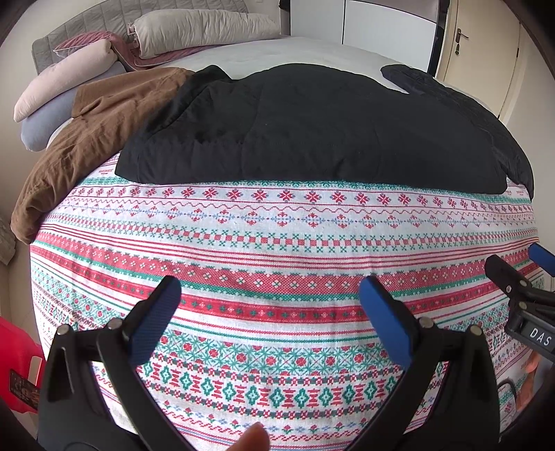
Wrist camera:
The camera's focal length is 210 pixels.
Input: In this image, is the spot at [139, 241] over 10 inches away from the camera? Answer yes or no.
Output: No
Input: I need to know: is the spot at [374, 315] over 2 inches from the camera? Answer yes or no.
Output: Yes
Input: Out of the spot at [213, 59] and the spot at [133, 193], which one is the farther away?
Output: The spot at [213, 59], it's more distant.
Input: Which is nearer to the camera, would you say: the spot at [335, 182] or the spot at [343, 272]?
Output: The nearer one is the spot at [343, 272].
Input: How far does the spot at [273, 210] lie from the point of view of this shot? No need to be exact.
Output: The depth is 8 inches.
